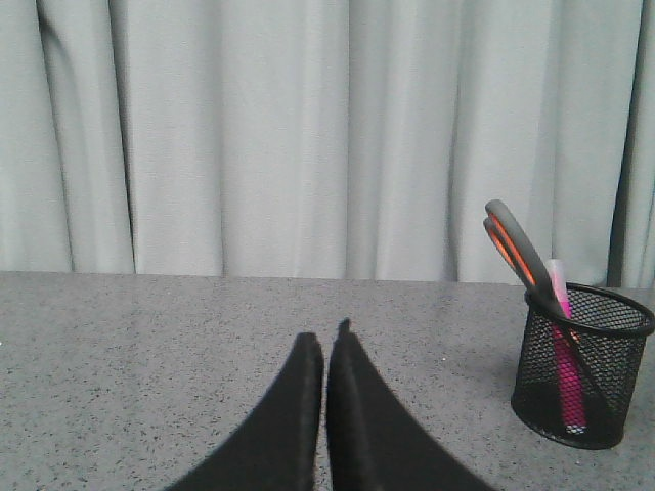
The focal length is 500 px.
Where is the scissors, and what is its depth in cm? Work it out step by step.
Location: (504, 229)
Endpoints: (487, 204), (562, 316)
Size in the image = sqrt((562 - 487)^2 + (316 - 204)^2) = 135 px
Actual size ≈ 9.6 cm
Depth = focal length * actual size / size in the image = 500 * 9.6 / 135 = 35.6 cm
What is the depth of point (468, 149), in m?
0.642
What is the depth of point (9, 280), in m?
0.593
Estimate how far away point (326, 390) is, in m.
0.106
